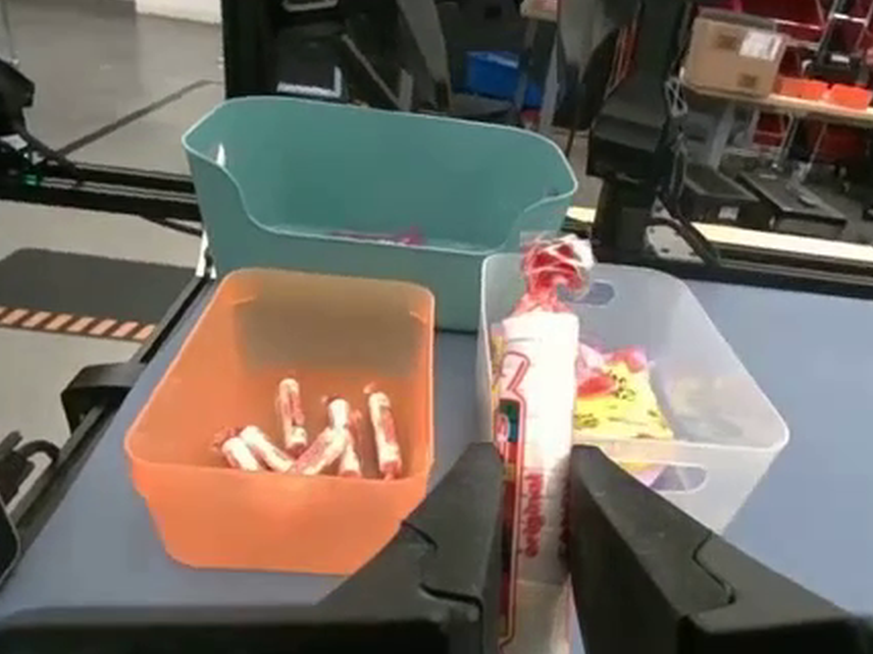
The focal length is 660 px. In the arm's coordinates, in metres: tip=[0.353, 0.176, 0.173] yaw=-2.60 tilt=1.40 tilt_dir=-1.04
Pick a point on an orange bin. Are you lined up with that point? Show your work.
Orange bin: at (190, 445)
Spot straight below the gripper: (543, 467)
Offset right in the picture ≈ -0.148 m
Offset up in the picture ≈ 0.178 m
Picture right, in the arm's axes = (cos(yaw), sin(yaw)) = (cos(-2.60), sin(-2.60)) = (-0.857, -0.516)
Picture up, in the arm's axes = (-sin(yaw), cos(yaw)) = (0.516, -0.857)
Move = offset right · picture right + offset up · picture up = -0.148 · (-0.857, -0.516) + 0.178 · (0.516, -0.857) = (0.219, -0.076) m
Goal = tip + move = (0.353, 0.176) + (0.219, -0.076) = (0.572, 0.100) m
Length of the move = √(0.219² + (-0.076)²) = 0.232 m
Lined up (within 0.02 m)? 0.232 ≥ 0.02, so no
